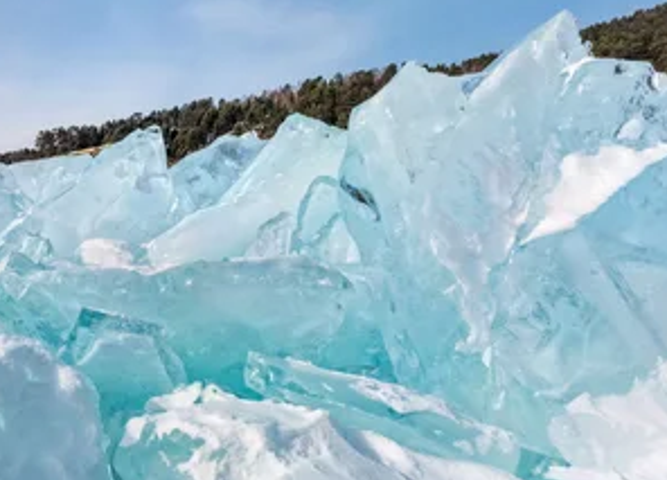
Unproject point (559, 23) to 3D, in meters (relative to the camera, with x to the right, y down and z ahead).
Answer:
(0.95, -0.95, 2.92)

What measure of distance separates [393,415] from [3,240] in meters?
3.31

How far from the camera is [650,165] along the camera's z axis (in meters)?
2.50

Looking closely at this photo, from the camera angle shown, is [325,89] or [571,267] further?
[325,89]

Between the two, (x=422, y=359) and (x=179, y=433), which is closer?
(x=179, y=433)

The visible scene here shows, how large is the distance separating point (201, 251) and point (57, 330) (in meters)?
1.22

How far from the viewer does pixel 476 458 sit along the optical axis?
6.02 ft

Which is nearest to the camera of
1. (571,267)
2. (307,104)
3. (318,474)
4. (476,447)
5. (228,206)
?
(318,474)

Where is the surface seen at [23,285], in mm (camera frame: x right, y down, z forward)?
(-1270, 183, 2170)

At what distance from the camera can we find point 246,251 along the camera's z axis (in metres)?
3.53

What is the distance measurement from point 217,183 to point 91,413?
4430 mm

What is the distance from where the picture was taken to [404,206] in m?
2.67

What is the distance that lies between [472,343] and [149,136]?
3089 mm

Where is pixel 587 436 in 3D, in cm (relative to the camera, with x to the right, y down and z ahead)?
(81, 66, 212)

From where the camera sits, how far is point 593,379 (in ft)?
7.39

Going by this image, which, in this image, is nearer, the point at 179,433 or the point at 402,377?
the point at 179,433

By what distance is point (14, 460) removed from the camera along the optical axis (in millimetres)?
1132

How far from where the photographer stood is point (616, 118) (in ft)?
8.95

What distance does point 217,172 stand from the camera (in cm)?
566

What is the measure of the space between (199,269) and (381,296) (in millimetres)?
864

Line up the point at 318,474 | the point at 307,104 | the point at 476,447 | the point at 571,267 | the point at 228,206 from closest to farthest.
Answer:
1. the point at 318,474
2. the point at 476,447
3. the point at 571,267
4. the point at 228,206
5. the point at 307,104

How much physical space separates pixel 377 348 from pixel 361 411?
979 millimetres

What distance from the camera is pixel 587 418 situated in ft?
7.09
